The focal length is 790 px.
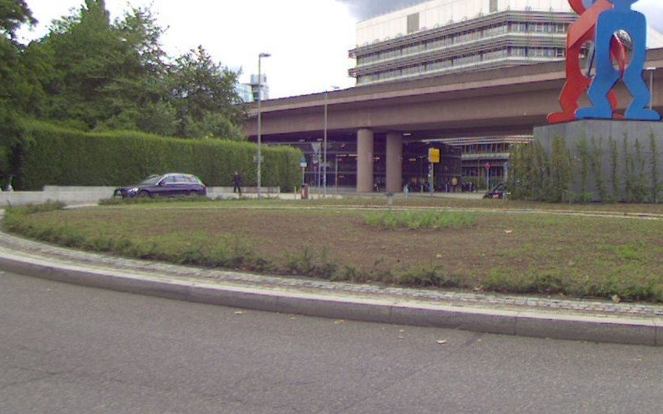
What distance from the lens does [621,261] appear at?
33.2 ft

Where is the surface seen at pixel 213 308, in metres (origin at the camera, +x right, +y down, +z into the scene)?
(-1.27, 1.04, 8.54)

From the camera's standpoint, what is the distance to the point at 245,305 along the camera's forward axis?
27.7 ft

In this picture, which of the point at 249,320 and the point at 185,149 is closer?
the point at 249,320

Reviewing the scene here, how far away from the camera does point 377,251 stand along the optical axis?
450 inches

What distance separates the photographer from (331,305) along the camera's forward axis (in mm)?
7958

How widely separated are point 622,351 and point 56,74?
197 feet

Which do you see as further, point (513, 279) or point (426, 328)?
point (513, 279)

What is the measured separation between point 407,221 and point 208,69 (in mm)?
56961

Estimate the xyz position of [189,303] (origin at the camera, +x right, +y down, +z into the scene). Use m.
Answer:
(-1.58, 1.03, 8.79)

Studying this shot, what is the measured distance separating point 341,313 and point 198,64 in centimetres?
6184

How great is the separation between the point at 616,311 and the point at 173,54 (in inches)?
2386

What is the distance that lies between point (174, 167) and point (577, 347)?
5359cm

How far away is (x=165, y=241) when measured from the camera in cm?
1164

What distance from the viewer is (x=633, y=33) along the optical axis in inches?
924

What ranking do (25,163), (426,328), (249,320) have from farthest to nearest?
1. (25,163)
2. (249,320)
3. (426,328)

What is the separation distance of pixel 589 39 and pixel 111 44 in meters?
46.3

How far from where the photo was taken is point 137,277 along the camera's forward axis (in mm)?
9393

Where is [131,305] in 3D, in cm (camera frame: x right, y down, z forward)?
(-219, 104, 868)

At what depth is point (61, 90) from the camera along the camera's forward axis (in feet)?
200

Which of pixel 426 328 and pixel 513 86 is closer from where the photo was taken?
pixel 426 328

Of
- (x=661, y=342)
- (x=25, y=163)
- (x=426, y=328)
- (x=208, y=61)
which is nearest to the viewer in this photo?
(x=661, y=342)

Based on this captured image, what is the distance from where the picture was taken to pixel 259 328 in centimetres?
754
